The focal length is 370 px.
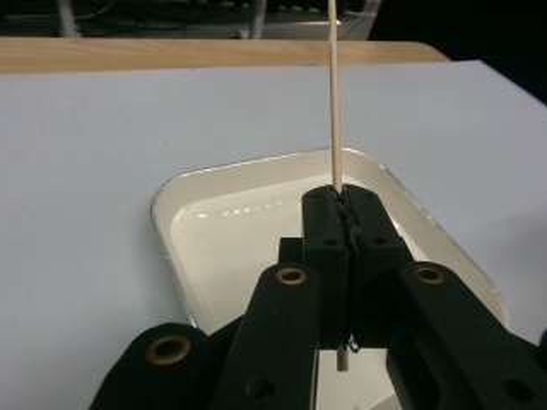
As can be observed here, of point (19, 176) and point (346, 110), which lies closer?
point (19, 176)

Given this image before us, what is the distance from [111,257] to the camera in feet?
0.612

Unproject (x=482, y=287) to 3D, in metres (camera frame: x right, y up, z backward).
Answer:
(0.113, -0.045, -0.192)

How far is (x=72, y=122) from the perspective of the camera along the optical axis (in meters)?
0.248

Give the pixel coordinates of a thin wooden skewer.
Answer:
(334,94)

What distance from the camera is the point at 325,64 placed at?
1.374 feet

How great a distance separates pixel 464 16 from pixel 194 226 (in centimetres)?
104.8

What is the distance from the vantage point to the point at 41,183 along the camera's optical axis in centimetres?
21.0

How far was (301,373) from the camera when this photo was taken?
50mm

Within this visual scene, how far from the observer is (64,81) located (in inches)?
10.89

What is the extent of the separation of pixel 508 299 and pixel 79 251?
0.780 feet

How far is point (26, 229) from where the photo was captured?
0.189 metres

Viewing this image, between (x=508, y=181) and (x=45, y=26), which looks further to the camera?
(x=45, y=26)

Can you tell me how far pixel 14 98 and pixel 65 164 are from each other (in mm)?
75

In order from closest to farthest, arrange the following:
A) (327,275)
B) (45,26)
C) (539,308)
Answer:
1. (327,275)
2. (539,308)
3. (45,26)

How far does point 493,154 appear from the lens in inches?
12.69

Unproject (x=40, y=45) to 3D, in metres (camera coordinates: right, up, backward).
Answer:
(-0.202, 0.139, -0.338)

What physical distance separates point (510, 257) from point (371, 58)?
30.2 cm
